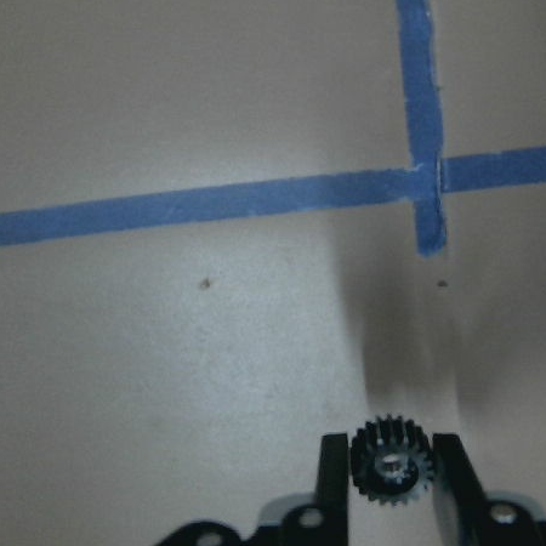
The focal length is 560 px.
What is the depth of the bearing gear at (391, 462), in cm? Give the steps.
True span ≈ 2.1 cm
Opposite edges: (387, 418), (396, 503)
Span in the image = √((396 - 387)² + (503 - 418)²) = 85 px
Distance from the camera = focal length × true span / span in the image = 560 × 2.1 / 85 = 13.8 cm
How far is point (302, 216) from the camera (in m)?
0.166
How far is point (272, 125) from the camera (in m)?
0.161
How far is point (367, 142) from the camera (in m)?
0.160
